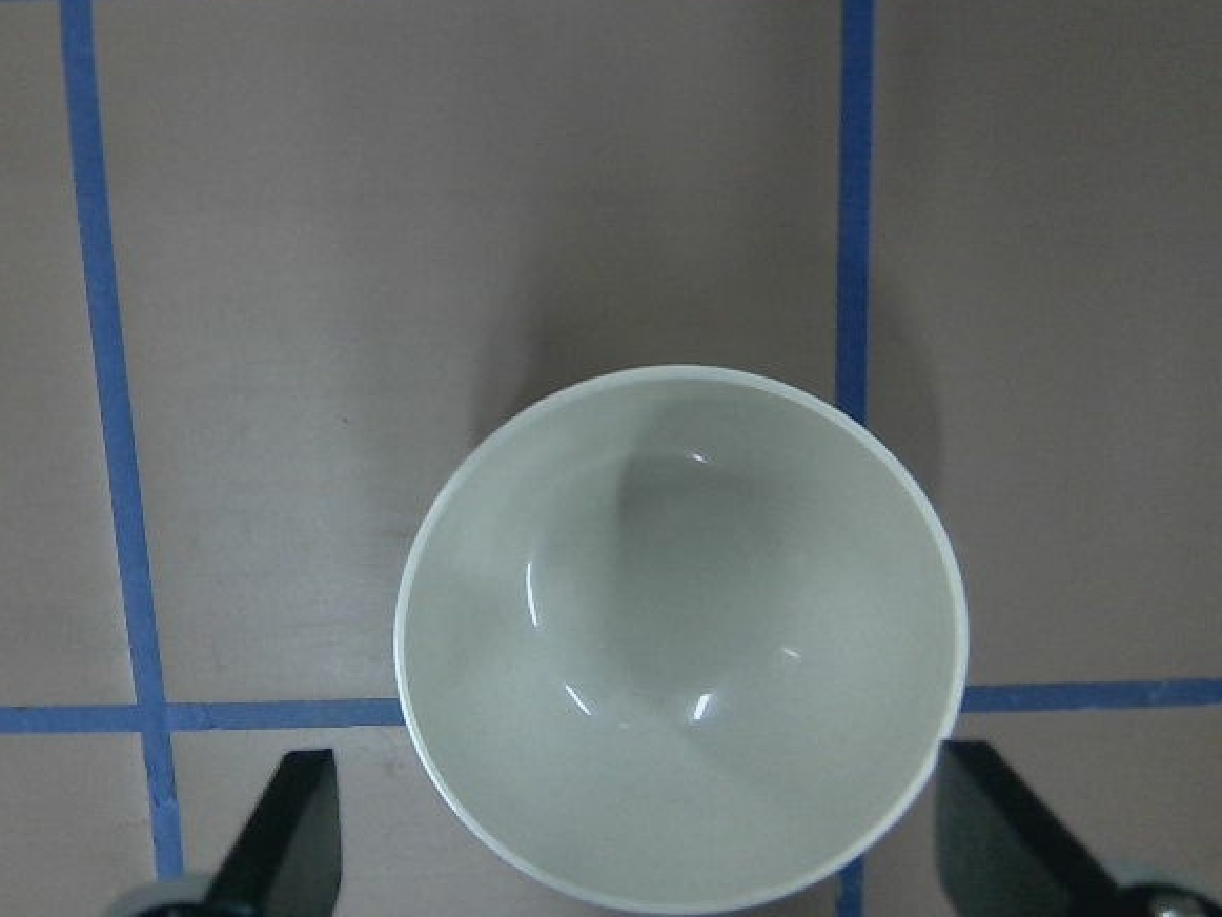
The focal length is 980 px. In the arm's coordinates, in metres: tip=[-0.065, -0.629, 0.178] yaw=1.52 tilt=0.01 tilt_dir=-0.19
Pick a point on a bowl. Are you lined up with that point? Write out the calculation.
Bowl: pixel (682, 634)
Going straight down, the gripper lands at: (596, 527)
Error right in the image ≈ 0.029 m
Error up in the image ≈ -0.039 m
Image right, in the arm's axes = (cos(yaw), sin(yaw)) = (cos(1.52), sin(1.52)) = (0.051, 0.999)
Image up, in the arm's axes = (-sin(yaw), cos(yaw)) = (-0.999, 0.051)
Move = error right * image right + error up * image up = 0.029 * (0.051, 0.999) + (-0.039) * (-0.999, 0.051) = (0.040, 0.027) m
Goal = tip + move = (-0.065, -0.629) + (0.040, 0.027) = (-0.025, -0.602) m
Distance to move = sqrt(0.040^2 + 0.027^2) = 0.048 m
Lined up (within 0.02 m)? 0.048 >= 0.02, so no
